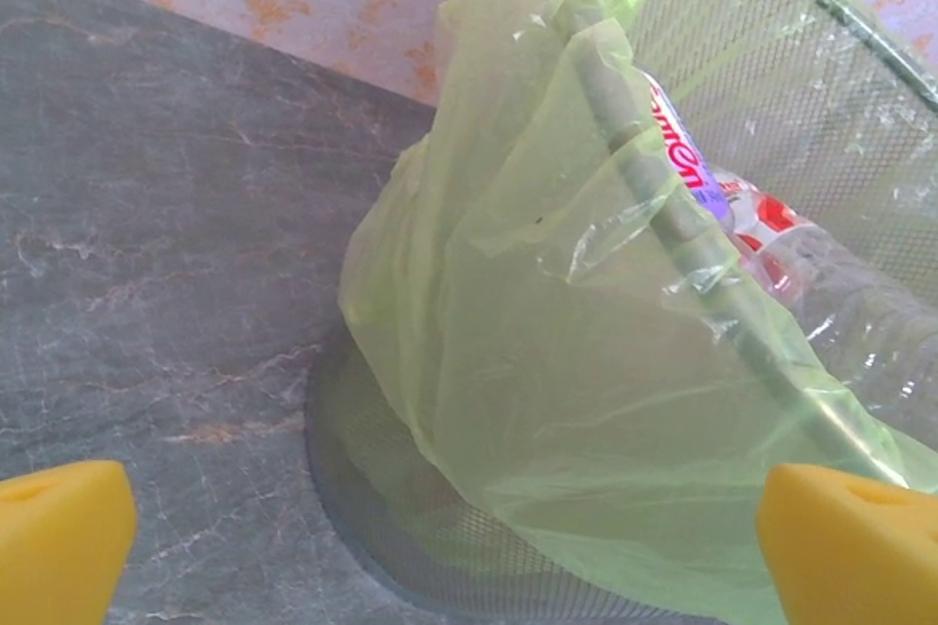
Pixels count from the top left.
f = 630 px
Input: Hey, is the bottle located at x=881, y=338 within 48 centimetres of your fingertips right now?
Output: Yes.
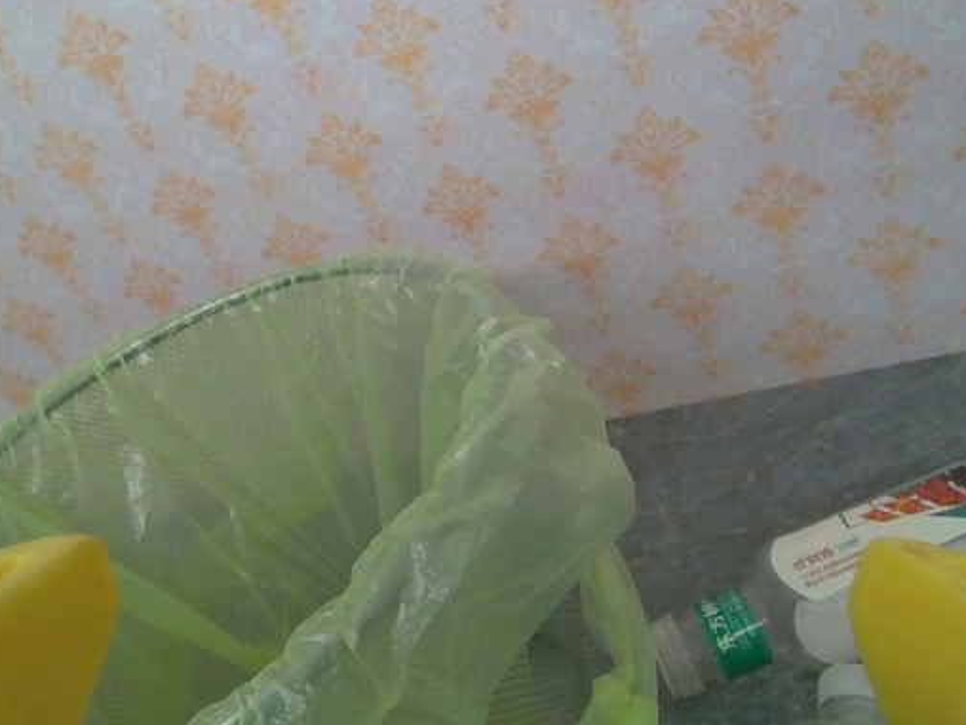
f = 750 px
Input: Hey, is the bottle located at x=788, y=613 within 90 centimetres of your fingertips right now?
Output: Yes.
